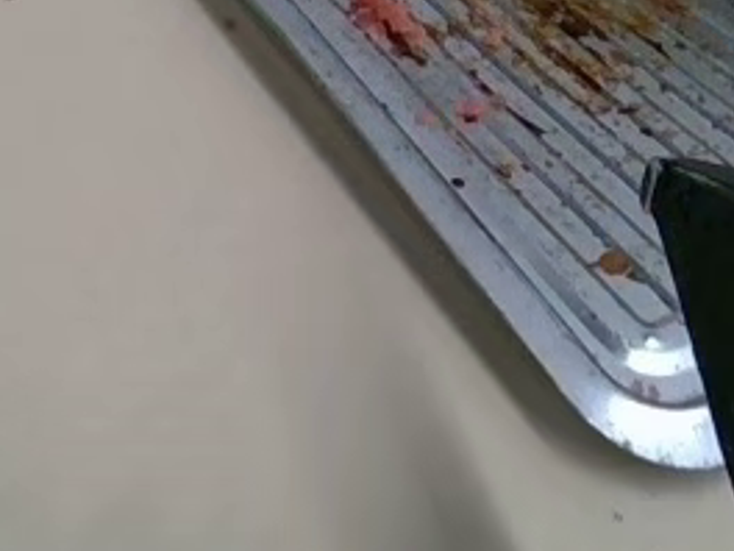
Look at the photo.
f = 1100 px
distance point (237, 282) to point (638, 112) (centimetres): 9.0
camera-to-point (621, 76) distance (centimetres): 21.4
point (638, 112)/point (551, 457) farther from lens: point (638, 112)
nearer the camera, point (6, 132) or point (307, 418): point (307, 418)
